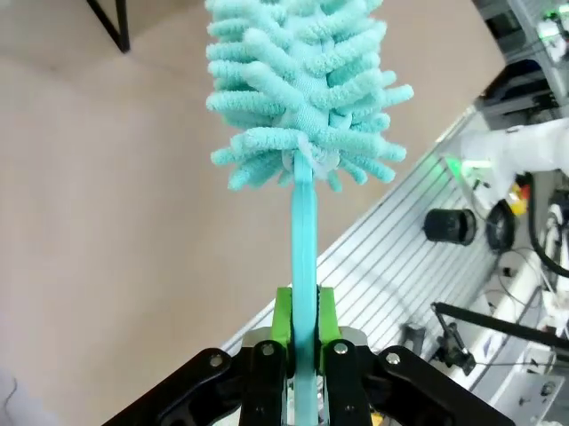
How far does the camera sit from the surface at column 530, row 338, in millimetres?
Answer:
It's about 376 millimetres away.
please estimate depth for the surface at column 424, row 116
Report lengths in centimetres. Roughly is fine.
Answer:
Somewhere near 52 centimetres.
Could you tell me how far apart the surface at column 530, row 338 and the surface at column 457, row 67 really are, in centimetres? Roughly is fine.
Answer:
They're about 54 centimetres apart.
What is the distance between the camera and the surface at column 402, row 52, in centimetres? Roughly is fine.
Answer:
Roughly 50 centimetres from the viewpoint.
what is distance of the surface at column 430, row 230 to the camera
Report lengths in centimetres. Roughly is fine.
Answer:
The depth is 70 centimetres.
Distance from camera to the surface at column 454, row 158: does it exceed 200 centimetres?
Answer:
No.
